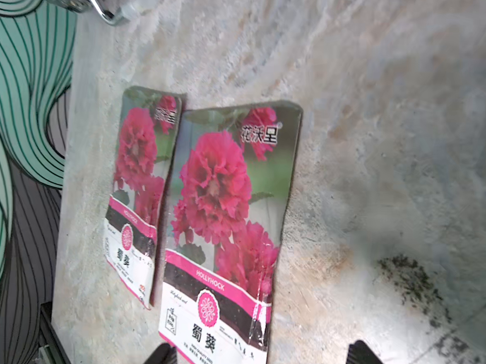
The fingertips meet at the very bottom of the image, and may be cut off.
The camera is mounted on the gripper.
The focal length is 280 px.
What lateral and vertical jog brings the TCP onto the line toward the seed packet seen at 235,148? Go 1.4 centimeters to the left and 3.5 centimeters up.
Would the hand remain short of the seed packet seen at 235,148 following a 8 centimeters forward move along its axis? Yes
